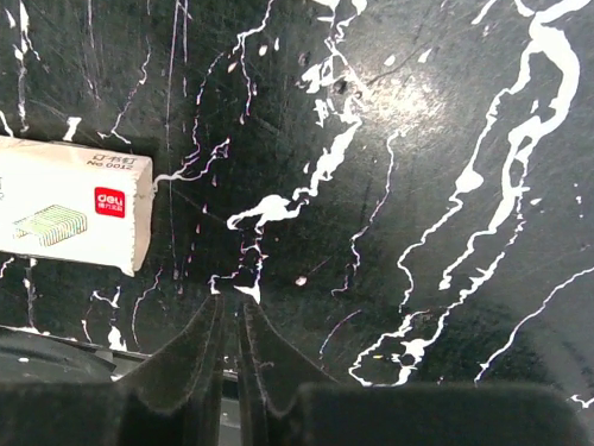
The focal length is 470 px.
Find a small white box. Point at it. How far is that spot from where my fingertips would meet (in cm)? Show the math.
Where the fingertips would meet: at (229, 305), depth ≈ 14.9 cm
Small white box: at (56, 200), depth ≈ 12.5 cm
Ahead = object depth − fingertip depth = 12.5 − 14.9 = -2.4 cm
Right of the fingertips ≈ -4.6 cm
Down from the fingertips ≈ -3.1 cm
Straight-line distance = √(ahead² + right² + down²) = √((-2.4)² + (-4.6)² + (-3.1)²) = 6.0 cm
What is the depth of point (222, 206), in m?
0.144
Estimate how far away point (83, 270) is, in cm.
16.3
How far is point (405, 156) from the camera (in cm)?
13.0
